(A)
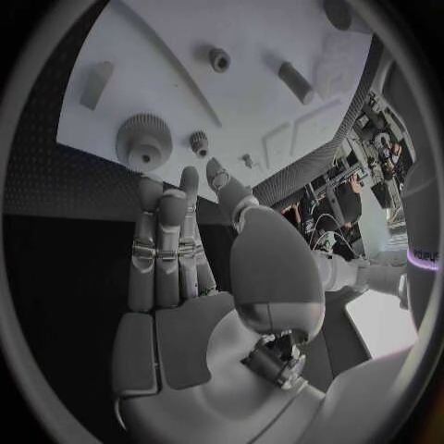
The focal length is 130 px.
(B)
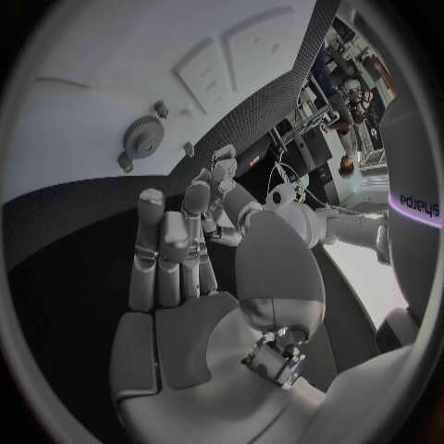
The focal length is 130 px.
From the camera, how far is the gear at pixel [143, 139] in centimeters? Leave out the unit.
13.1
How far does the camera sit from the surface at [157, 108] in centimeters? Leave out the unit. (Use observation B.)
11.9
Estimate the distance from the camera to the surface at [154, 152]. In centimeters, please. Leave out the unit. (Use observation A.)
10.8
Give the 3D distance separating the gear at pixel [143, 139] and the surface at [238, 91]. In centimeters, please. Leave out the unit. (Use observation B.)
18.1
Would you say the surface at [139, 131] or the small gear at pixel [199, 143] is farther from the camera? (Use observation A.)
small gear at pixel [199, 143]
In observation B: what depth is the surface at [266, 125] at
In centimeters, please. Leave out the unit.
46.1
